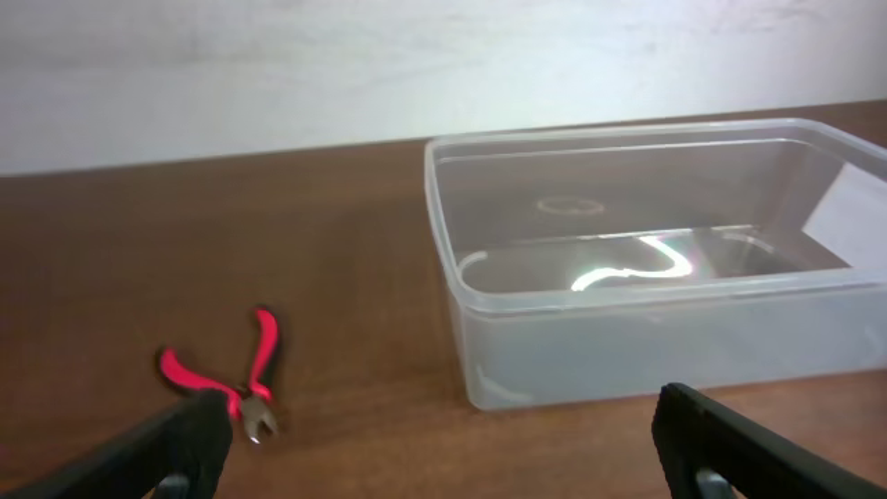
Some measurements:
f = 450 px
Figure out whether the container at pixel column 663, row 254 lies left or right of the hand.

The container at pixel column 663, row 254 lies to the gripper's right.

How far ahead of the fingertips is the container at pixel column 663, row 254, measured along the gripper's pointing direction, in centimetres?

The along-axis distance from the fingertips to the container at pixel column 663, row 254 works out to 27.3 cm.

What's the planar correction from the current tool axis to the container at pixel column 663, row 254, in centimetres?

The sideways and vertical offset from the gripper's axis to the container at pixel column 663, row 254 is 18.6 cm to the right and 9.9 cm down.

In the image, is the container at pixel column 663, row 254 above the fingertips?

Yes.

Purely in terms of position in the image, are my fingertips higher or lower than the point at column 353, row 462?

The fingertips are higher in the image.

